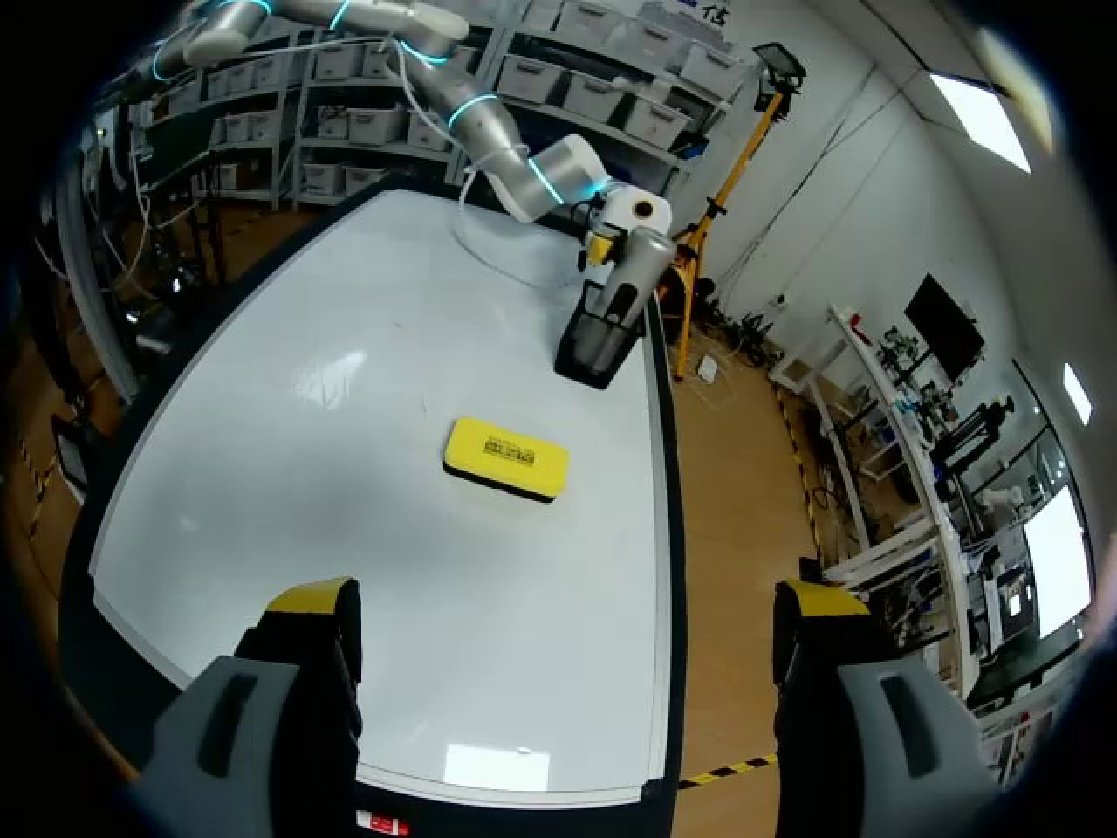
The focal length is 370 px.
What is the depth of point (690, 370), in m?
2.01
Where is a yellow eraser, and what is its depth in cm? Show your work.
Pixel: (517, 463)
Edge pixels: (450, 442), (564, 479)
Size in pixels = √((564 − 450)² + (479 − 442)²) = 120 px
True size ≈ 11.0 cm
Distance = focal length × true size / size in pixels = 370 × 11.0 / 120 = 33.9 cm
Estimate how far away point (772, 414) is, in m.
2.12
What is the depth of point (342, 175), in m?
1.61
